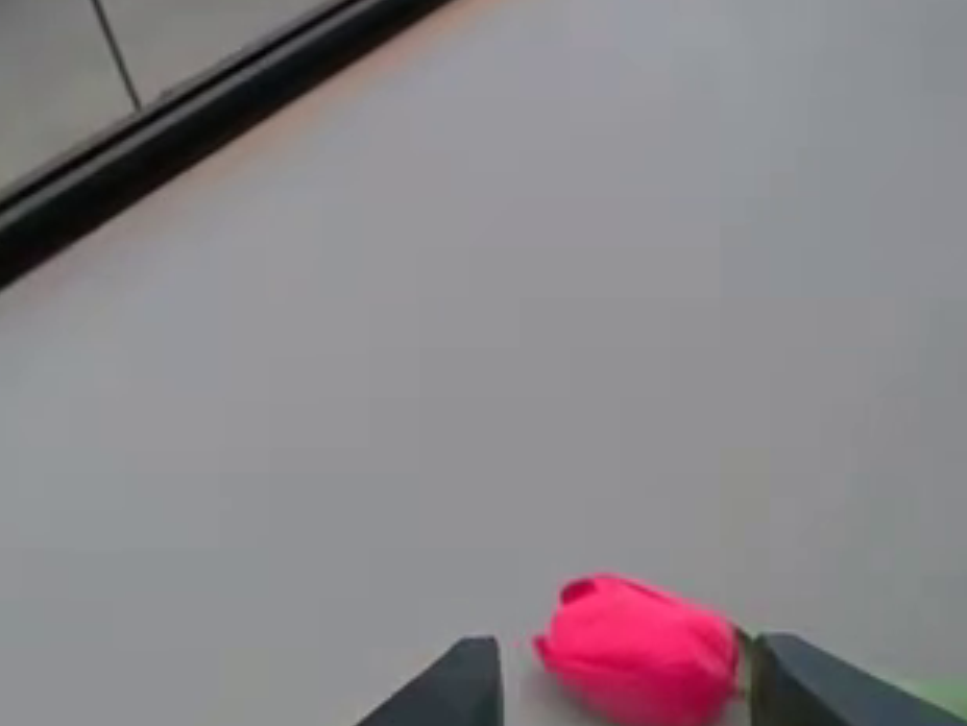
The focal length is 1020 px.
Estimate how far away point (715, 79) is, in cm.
43.0
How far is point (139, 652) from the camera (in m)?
0.253
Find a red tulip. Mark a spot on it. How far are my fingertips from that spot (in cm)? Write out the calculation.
Where the fingertips would meet: pixel (622, 697), depth ≈ 11.0 cm
Red tulip: pixel (636, 652), depth ≈ 22.9 cm
Ahead = object depth - fingertip depth = 22.9 - 11.0 = 11.9 cm
Right of the fingertips ≈ 1.4 cm
Down from the fingertips ≈ 1.1 cm
Straight-line distance = √(ahead² + right² + down²) = √(11.9² + 1.4² + 1.1²) = 12.0 cm
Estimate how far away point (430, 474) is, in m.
0.291
